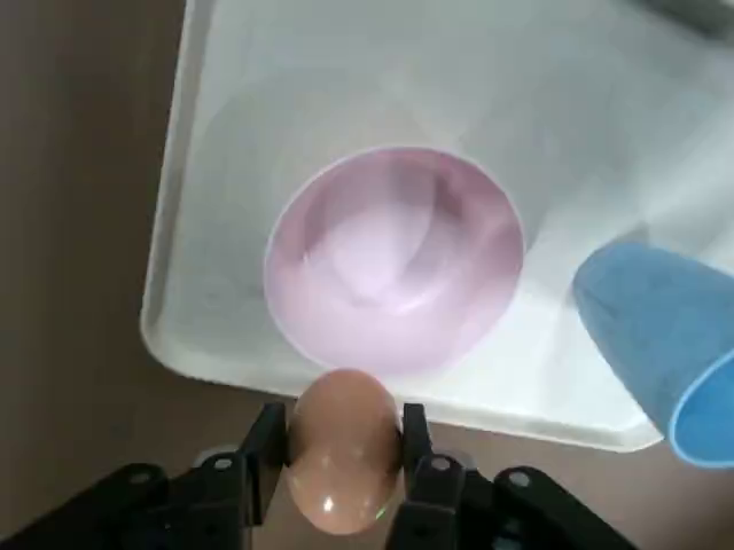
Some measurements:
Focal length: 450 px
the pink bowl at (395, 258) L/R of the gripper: right
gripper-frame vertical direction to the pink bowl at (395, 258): up
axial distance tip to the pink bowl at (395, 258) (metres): 0.095
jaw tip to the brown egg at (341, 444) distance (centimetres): 1.9
